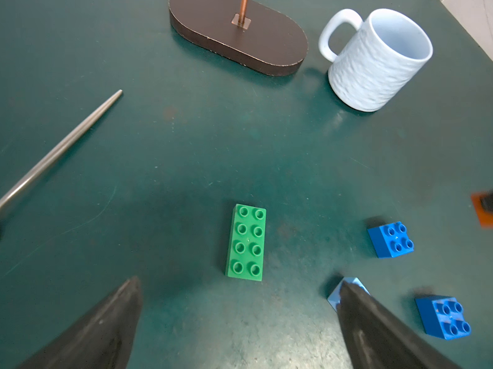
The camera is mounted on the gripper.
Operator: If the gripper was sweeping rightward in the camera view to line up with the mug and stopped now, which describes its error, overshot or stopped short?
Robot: stopped short
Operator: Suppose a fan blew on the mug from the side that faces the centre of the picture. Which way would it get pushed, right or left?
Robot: right
